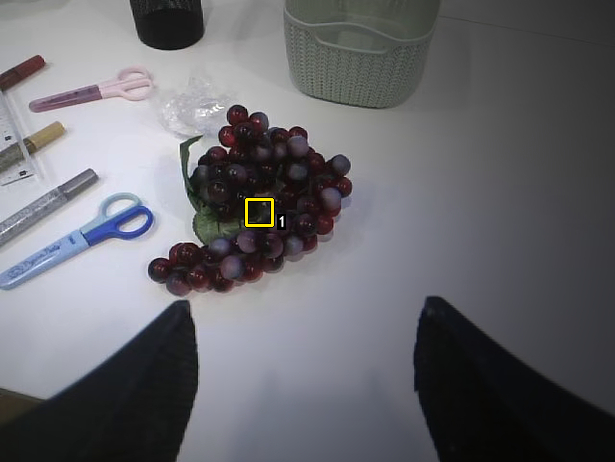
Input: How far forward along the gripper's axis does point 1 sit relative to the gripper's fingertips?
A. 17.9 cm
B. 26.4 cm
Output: B. 26.4 cm
